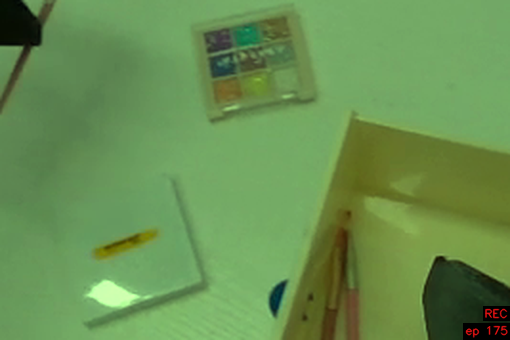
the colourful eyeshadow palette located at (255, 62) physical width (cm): 7.1
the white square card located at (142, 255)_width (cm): 7.1
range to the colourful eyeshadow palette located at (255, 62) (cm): 49.4
